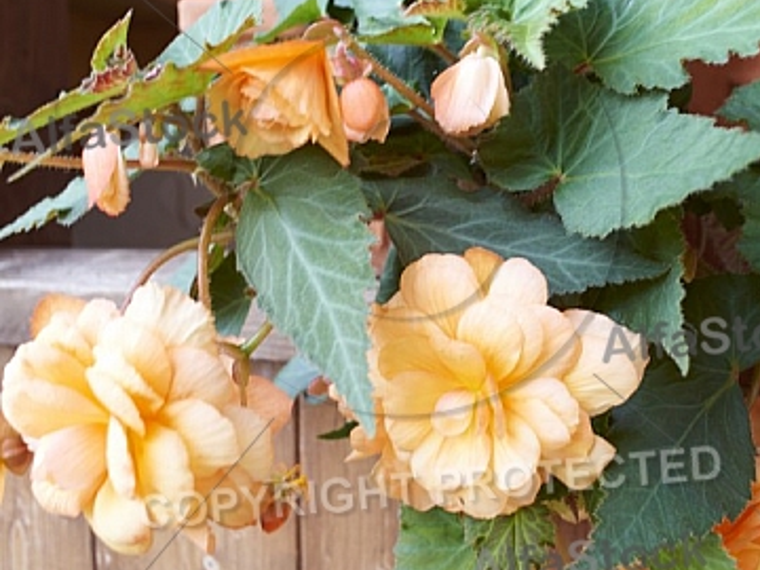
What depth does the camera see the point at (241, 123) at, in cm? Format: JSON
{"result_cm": 46.5}

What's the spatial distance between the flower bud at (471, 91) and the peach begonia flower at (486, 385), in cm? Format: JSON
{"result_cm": 11.7}

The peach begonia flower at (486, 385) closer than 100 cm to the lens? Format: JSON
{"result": true}

